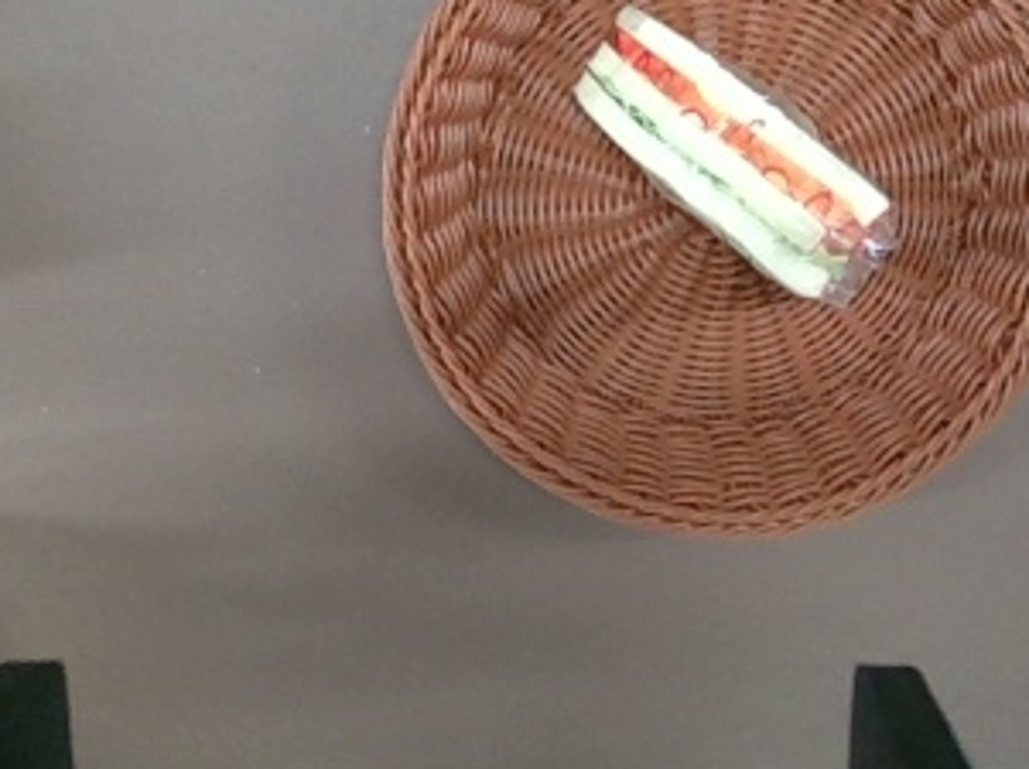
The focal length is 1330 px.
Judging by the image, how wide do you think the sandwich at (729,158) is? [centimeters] 5 cm
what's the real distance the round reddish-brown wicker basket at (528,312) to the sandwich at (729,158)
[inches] 5 in
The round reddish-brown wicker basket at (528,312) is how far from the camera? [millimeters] 600 mm
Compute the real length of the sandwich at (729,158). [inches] 6 in
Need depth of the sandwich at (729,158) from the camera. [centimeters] 51 cm
